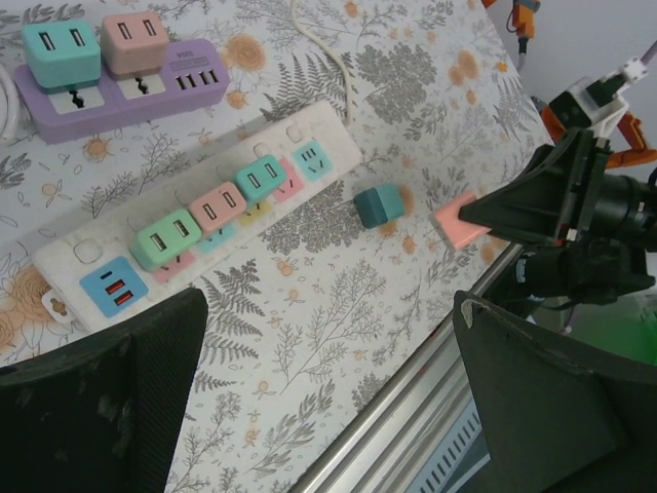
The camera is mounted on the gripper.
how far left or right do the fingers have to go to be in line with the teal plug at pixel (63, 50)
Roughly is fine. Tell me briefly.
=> 17 centimetres left, roughly.
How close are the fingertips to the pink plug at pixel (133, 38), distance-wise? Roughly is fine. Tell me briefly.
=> 25 centimetres from the fingertips.
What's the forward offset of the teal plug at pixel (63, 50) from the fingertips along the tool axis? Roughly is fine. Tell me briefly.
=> 18 centimetres from the fingertips.
